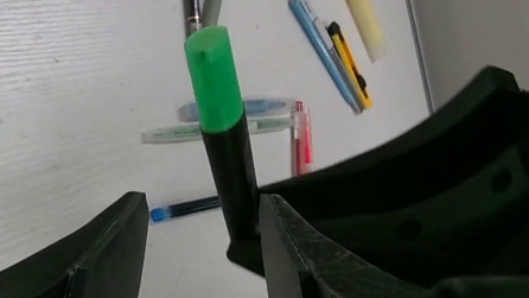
What width must the gripper clear to close on the green cap?
16 millimetres.
How long do you think the green cap is?
Options: 37 millimetres | 151 millimetres | 94 millimetres | 59 millimetres
37 millimetres
the blue pen @ x=300, y=7 or the green cap nearer to camera
Options: the green cap | the blue pen
the green cap
